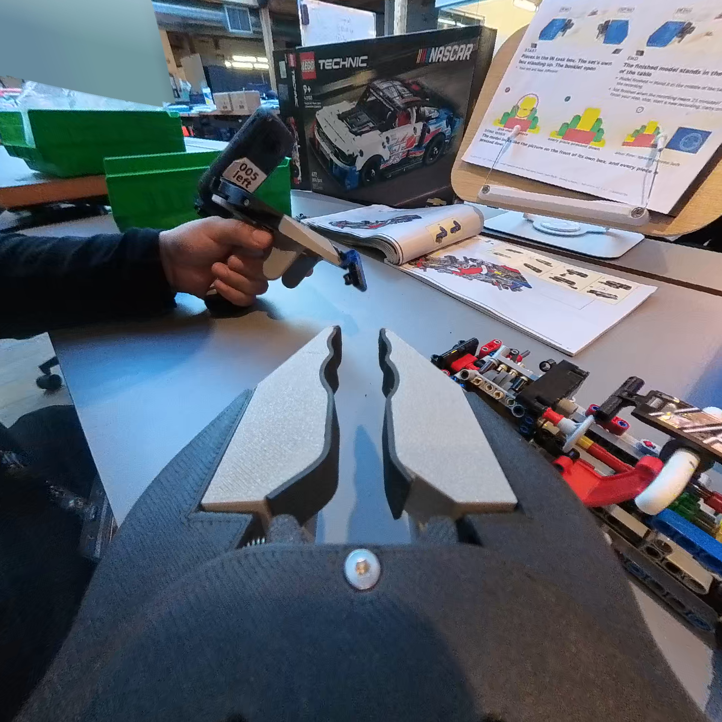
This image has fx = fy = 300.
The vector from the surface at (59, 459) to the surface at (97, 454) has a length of 13.8 cm.
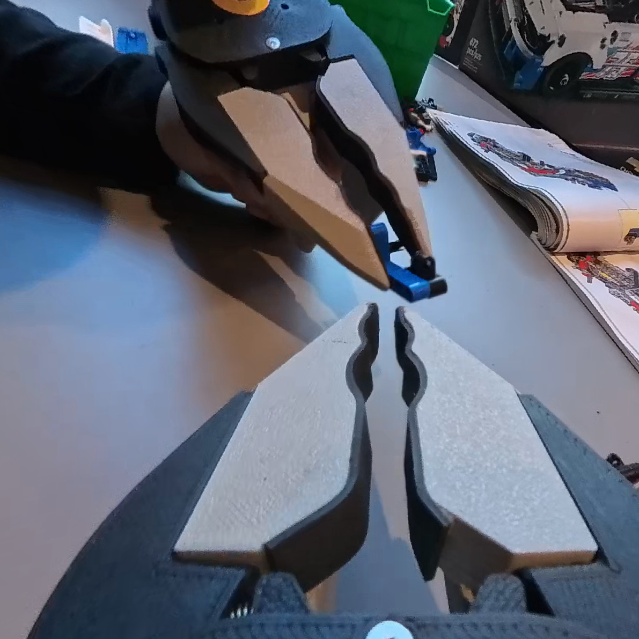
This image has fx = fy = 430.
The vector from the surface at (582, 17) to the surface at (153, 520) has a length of 70.7 cm.
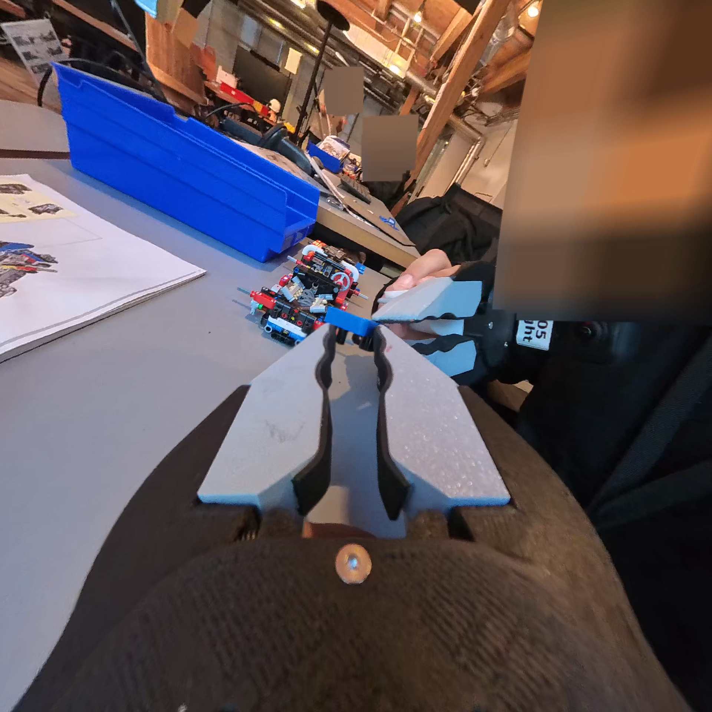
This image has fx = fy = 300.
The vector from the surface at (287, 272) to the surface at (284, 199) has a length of 10.3 cm.
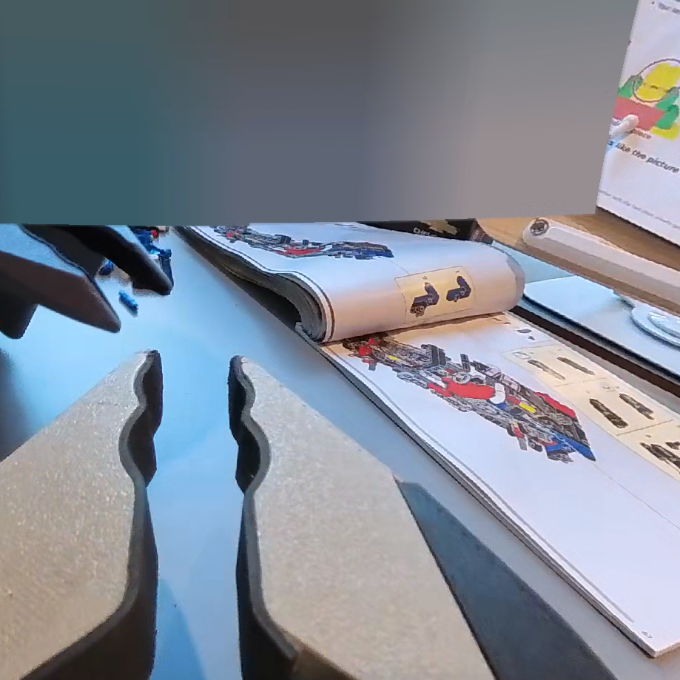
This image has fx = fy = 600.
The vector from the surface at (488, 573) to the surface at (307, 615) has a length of 2.6 cm.
